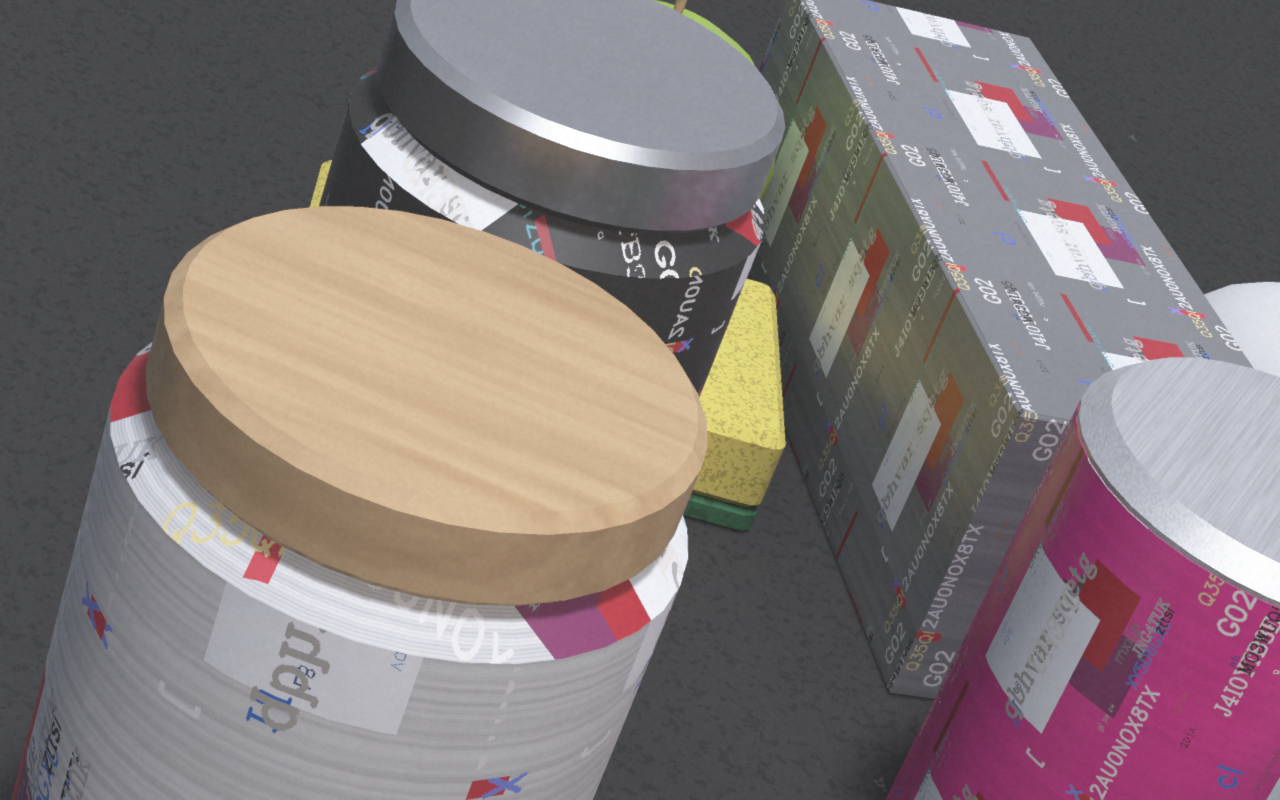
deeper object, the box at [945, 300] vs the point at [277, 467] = box at [945, 300]
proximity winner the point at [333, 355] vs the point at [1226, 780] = point at [333, 355]
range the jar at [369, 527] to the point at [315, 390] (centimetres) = 2
